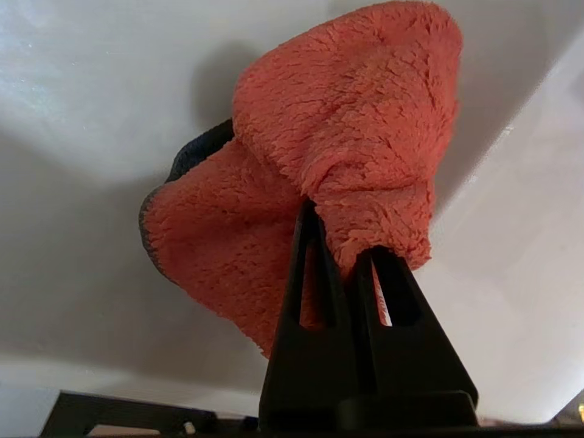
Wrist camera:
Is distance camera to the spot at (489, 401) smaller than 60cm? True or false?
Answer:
True
